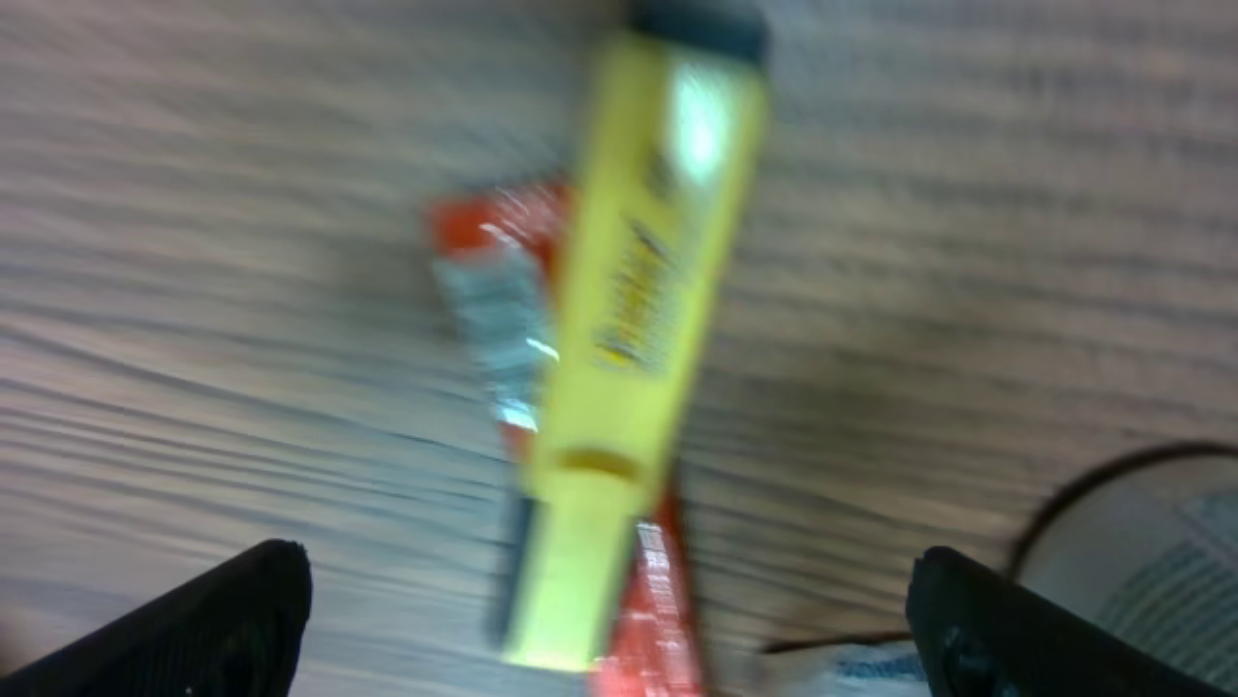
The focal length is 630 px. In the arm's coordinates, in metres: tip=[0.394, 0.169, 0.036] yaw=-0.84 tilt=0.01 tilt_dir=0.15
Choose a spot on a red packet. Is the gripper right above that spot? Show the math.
Red packet: pixel (496, 225)
Where the gripper would land: (613, 435)
Error right in the image ≈ -0.020 m
Error up in the image ≈ 0.045 m
Image right, in the arm's axes = (cos(yaw), sin(yaw)) = (cos(-0.84), sin(-0.84)) = (0.667, -0.745)
Image up, in the arm's axes = (-sin(yaw), cos(yaw)) = (0.745, 0.667)
Move = error right × image right + error up × image up = -0.020 × (0.667, -0.745) + 0.045 × (0.745, 0.667) = (0.020, 0.045) m
Target = tip + move = (0.394, 0.169) + (0.020, 0.045) = (0.414, 0.214) m
Distance to move = √(0.020² + 0.045²) = 0.049 m
Lined up (within 0.02 m)? 0.049 ≥ 0.02, so no
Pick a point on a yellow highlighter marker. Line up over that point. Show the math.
Yellow highlighter marker: pixel (677, 124)
Where the gripper would land: (613, 435)
Error right in the image ≈ 0.009 m
Error up in the image ≈ 0.063 m
Image right, in the arm's axes = (cos(yaw), sin(yaw)) = (cos(-0.84), sin(-0.84)) = (0.667, -0.745)
Image up, in the arm's axes = (-sin(yaw), cos(yaw)) = (0.745, 0.667)
Move = error right × image right + error up × image up = 0.009 × (0.667, -0.745) + 0.063 × (0.745, 0.667) = (0.053, 0.035) m
Target = tip + move = (0.394, 0.169) + (0.053, 0.035) = (0.447, 0.204) m
Distance to move = √(0.053² + 0.035²) = 0.064 m
Lined up already (within 0.02 m)? 0.064 ≥ 0.02, so no
